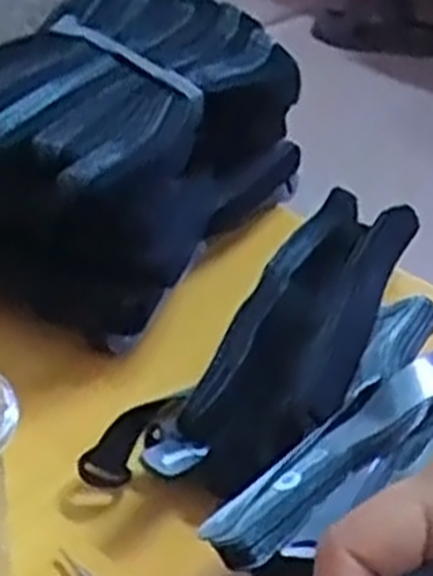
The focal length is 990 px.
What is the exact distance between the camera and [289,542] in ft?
1.35

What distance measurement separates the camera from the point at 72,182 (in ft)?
1.72

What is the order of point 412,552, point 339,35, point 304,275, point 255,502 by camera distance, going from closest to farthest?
point 412,552, point 255,502, point 304,275, point 339,35

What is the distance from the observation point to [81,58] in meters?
0.61

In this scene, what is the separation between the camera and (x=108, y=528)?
0.49 metres

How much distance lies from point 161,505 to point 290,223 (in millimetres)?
232

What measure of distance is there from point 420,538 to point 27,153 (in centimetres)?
34.8

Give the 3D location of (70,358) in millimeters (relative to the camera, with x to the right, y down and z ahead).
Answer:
(-81, 40, 564)

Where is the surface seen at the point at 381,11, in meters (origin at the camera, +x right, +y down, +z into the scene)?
(0.274, -0.456, 1.662)

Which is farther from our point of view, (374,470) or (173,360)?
(173,360)

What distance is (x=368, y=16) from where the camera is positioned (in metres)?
1.69

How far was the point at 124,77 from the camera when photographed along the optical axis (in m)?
0.59

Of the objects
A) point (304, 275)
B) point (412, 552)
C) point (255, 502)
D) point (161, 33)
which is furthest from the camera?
point (161, 33)

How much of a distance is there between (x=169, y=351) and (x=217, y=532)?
0.570ft

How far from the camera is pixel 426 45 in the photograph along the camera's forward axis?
5.400 feet

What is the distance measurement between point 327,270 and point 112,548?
19.5 centimetres

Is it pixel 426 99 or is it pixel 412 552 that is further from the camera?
pixel 426 99

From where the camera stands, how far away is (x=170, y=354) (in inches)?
22.61

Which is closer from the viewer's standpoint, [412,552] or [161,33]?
[412,552]

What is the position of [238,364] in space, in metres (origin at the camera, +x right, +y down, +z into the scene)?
(0.011, 0.040, 0.507)

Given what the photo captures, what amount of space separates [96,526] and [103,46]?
288 mm

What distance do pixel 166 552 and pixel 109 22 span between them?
35.0 cm

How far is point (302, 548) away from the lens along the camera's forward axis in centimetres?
40.9
